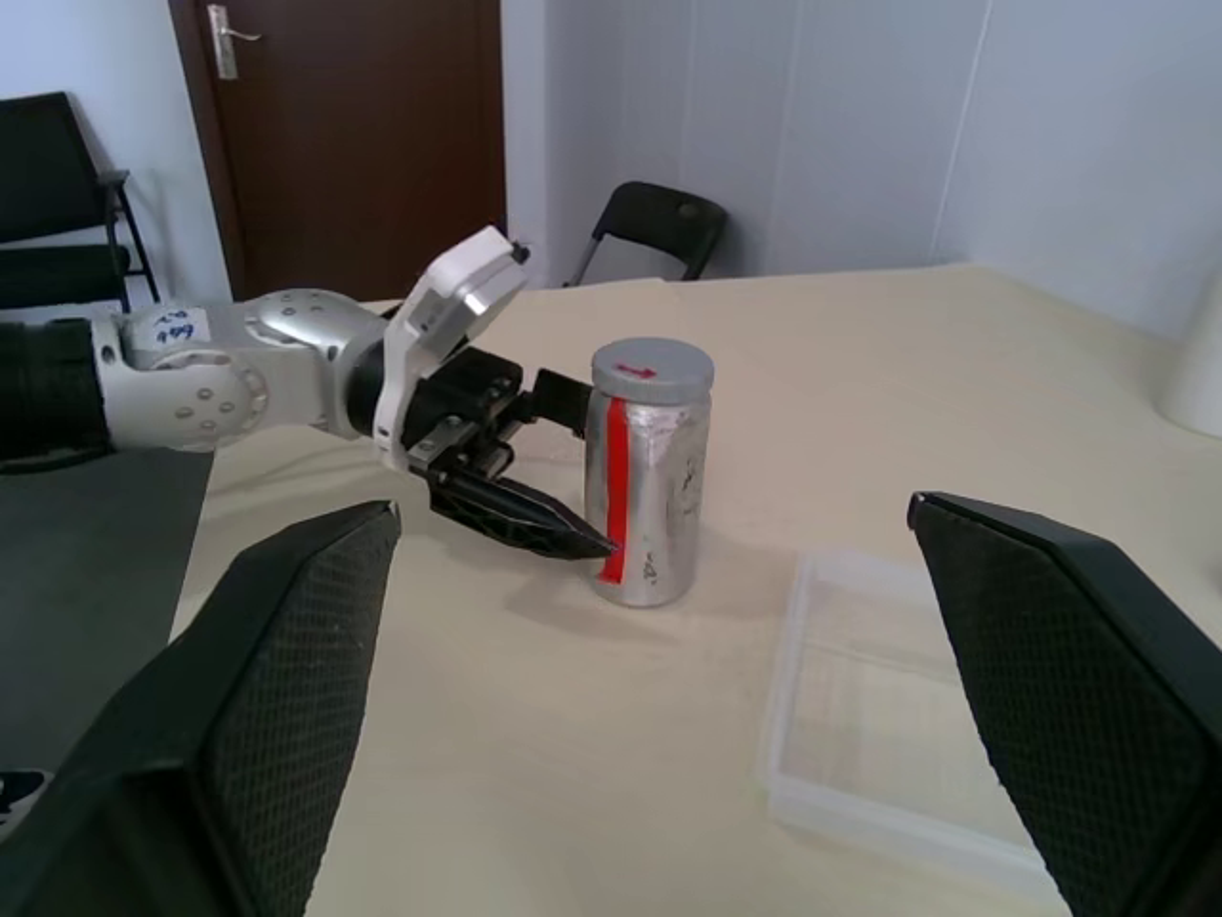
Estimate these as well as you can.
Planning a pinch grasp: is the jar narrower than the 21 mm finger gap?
no

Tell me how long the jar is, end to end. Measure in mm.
117

